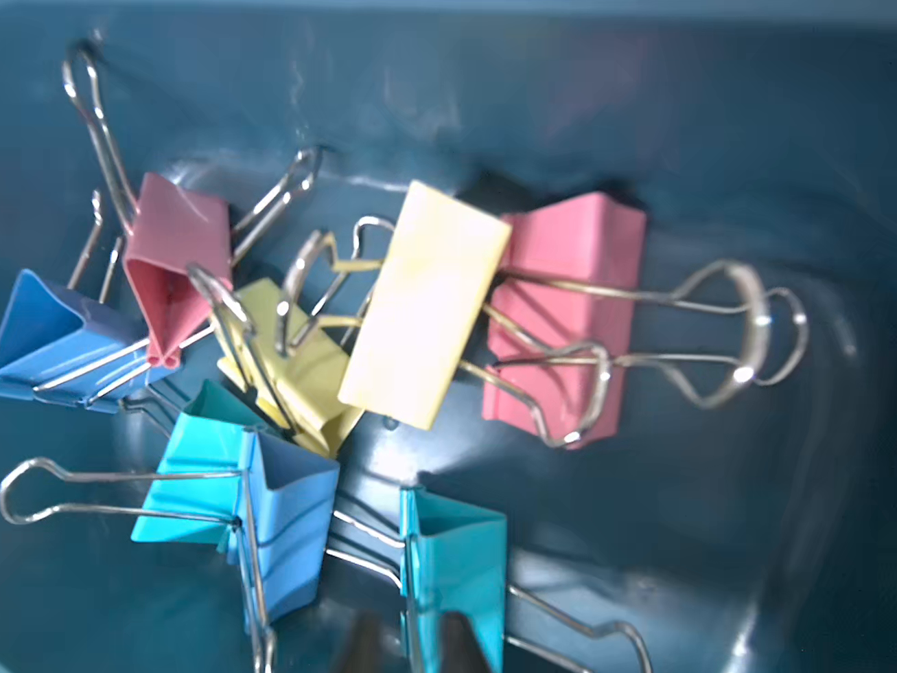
Direction check: does moving the pale yellow clip at 446,244 to the pink clip at 180,224 mean going left or right in the image?
Answer:
left
If the gripper fingers can only open to 1 cm, is the pale yellow clip at 446,244 too wide to fit between them?
Answer:
yep
